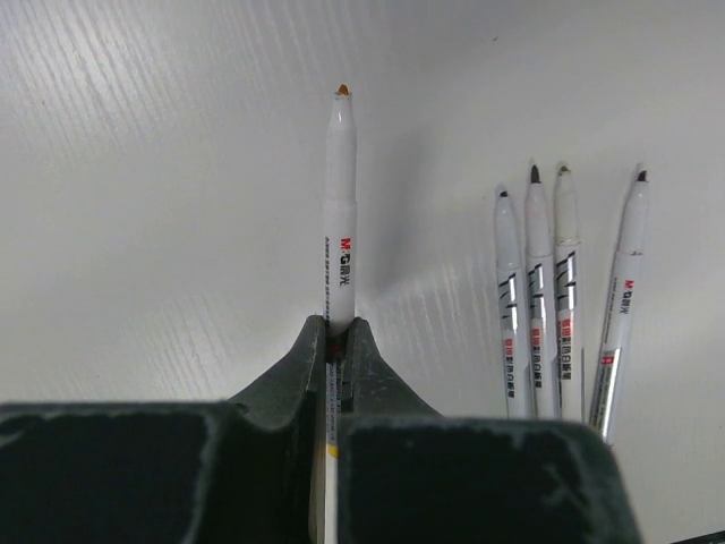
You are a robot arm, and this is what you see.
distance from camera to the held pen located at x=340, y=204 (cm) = 12
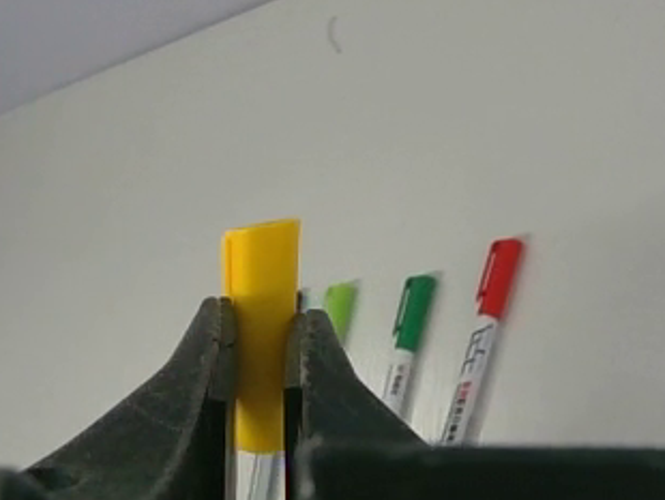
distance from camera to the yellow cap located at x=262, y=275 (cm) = 14
